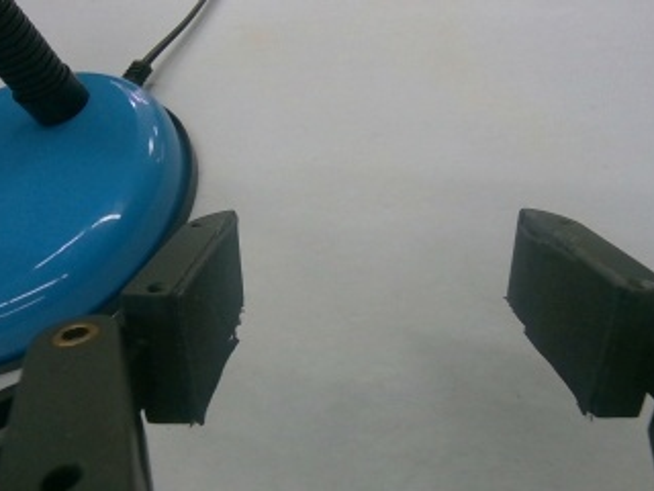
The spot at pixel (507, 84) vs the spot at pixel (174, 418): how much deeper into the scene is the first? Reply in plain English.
Measured from the camera, the spot at pixel (507, 84) sits behind the spot at pixel (174, 418) by 11.5 cm.
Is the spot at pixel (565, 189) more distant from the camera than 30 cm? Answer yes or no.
No.
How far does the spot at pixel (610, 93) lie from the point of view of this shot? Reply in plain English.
The z-distance from the camera to the spot at pixel (610, 93) is 17.7 cm.
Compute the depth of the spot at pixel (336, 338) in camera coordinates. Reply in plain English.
The depth of the spot at pixel (336, 338) is 13.7 cm.
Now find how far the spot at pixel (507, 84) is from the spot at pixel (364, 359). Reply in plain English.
Straight-line distance, the spot at pixel (364, 359) to the spot at pixel (507, 84): 13.6 cm.
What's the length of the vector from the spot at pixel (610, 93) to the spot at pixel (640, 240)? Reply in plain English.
The actual distance between the spot at pixel (610, 93) and the spot at pixel (640, 240) is close to 7.4 cm.
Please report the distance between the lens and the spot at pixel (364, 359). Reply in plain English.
The distance from the camera to the spot at pixel (364, 359) comes out to 13.2 cm.
